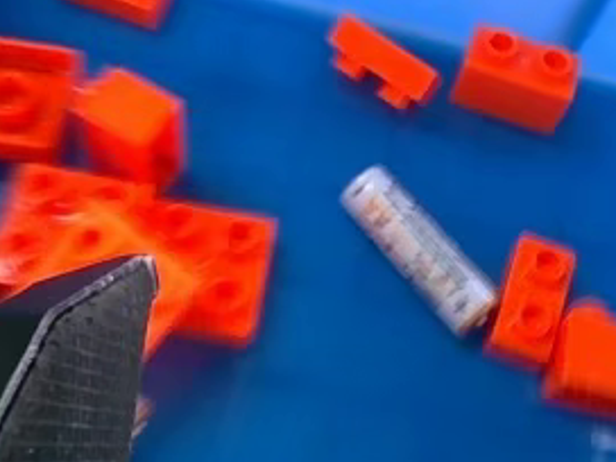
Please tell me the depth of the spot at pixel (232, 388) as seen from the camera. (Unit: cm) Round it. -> around 21 cm
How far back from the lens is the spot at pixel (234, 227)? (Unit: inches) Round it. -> around 9 in
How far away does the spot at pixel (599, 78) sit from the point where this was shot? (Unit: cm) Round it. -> around 27 cm
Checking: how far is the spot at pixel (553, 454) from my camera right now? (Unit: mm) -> around 216 mm
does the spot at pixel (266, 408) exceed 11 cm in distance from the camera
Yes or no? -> yes
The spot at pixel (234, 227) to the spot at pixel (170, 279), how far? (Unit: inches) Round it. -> around 1 in
